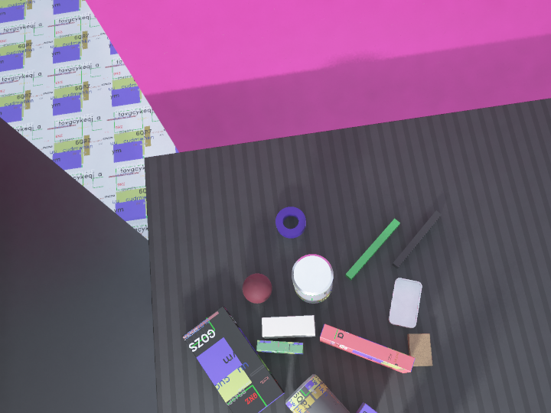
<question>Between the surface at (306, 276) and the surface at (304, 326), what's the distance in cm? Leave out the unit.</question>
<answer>9.9</answer>
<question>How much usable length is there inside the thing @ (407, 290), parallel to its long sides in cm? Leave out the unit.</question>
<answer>8.5</answer>
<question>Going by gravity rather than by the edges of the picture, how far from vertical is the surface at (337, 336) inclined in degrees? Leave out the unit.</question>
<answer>90</answer>
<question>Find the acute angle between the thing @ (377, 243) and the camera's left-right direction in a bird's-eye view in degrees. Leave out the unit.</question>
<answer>48</answer>
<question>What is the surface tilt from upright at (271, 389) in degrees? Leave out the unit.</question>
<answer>90</answer>
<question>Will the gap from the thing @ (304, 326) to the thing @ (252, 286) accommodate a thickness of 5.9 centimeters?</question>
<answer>No.</answer>
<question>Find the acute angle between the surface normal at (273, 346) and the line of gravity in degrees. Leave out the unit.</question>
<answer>0</answer>
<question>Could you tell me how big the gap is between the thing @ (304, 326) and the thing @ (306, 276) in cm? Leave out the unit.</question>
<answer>2.8</answer>
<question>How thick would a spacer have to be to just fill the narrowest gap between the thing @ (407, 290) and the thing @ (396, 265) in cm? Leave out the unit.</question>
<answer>1.9</answer>
